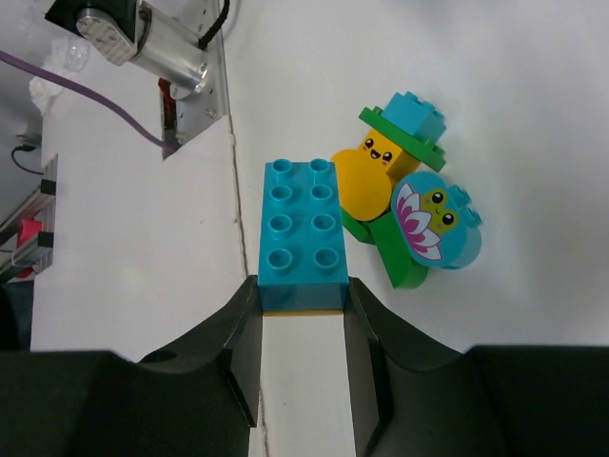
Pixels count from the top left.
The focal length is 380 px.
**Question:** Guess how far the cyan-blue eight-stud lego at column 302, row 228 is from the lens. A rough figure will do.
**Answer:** Looks like 14 cm.

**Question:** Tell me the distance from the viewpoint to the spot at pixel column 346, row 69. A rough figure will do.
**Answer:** Looks like 33 cm.

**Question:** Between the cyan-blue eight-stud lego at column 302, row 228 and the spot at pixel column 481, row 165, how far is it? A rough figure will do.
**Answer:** 16 cm

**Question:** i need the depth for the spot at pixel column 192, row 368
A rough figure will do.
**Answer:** Estimated at 6 cm.

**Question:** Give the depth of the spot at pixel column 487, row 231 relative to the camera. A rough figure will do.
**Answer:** I'd say 24 cm.

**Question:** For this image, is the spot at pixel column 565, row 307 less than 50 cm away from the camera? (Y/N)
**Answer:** Y

